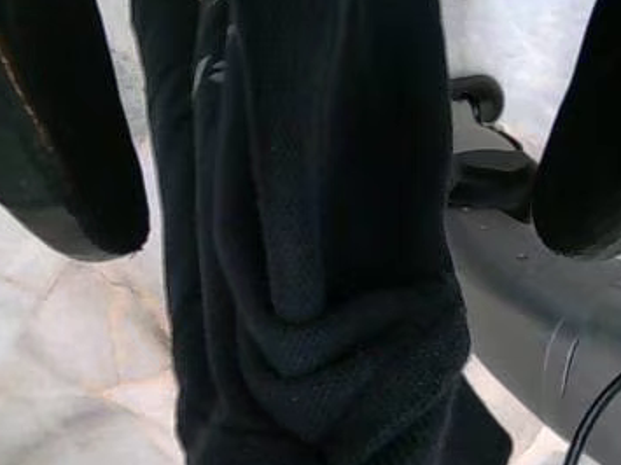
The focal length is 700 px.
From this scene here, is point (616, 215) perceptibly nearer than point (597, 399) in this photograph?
Yes

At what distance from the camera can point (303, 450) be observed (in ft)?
0.250

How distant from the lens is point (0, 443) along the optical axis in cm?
105.3

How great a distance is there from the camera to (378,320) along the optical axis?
82mm

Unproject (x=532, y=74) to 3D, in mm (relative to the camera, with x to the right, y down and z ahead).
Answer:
(253, -179, 821)

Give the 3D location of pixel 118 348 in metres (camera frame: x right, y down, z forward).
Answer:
(-0.277, 0.167, 0.986)

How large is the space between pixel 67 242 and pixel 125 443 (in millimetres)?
1060

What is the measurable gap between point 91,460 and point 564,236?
1.109 m

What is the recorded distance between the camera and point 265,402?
0.079 m

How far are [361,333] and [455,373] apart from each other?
0.014 m

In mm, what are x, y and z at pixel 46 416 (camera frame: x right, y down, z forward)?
(-403, 281, 1032)

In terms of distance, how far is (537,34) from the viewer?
0.799 m

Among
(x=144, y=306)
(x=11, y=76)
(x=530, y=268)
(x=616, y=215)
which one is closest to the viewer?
(x=11, y=76)

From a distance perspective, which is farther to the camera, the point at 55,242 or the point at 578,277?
the point at 578,277

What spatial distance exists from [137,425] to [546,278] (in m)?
0.850

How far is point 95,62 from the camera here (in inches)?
3.29

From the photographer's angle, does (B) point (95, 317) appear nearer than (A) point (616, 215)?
No

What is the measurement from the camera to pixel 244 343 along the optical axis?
0.275ft

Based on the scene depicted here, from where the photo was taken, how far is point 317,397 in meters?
0.076

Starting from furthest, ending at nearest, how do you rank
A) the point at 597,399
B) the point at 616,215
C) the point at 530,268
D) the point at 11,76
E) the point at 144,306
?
the point at 144,306 > the point at 530,268 > the point at 597,399 > the point at 616,215 > the point at 11,76

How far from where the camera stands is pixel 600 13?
0.085 metres

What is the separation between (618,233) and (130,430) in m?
1.057
